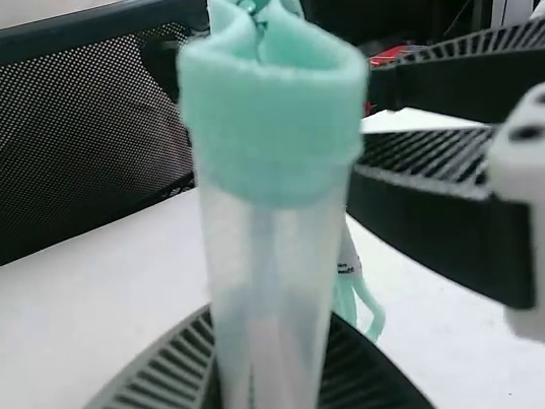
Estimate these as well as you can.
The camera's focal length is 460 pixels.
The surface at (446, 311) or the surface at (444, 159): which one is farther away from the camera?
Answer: surface at (446, 311)
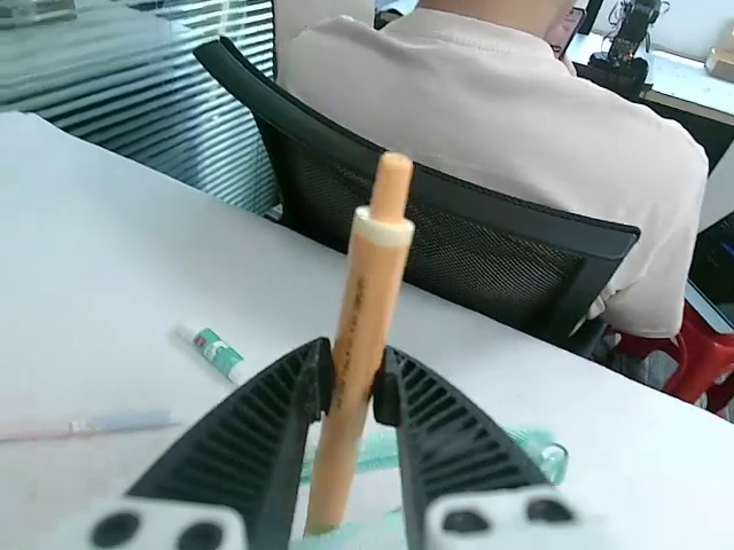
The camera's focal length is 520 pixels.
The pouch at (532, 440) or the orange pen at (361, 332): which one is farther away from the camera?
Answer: pouch
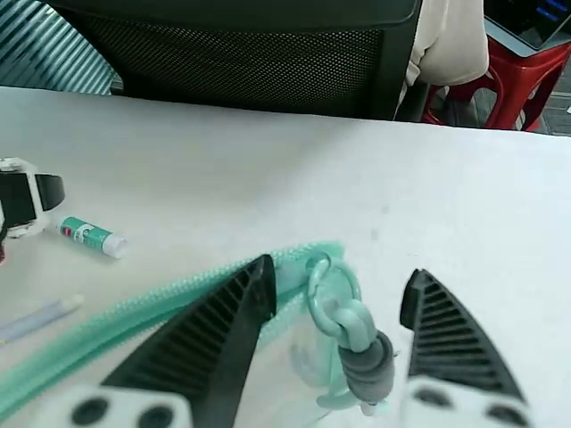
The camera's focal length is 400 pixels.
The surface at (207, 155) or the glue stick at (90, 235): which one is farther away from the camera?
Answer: surface at (207, 155)
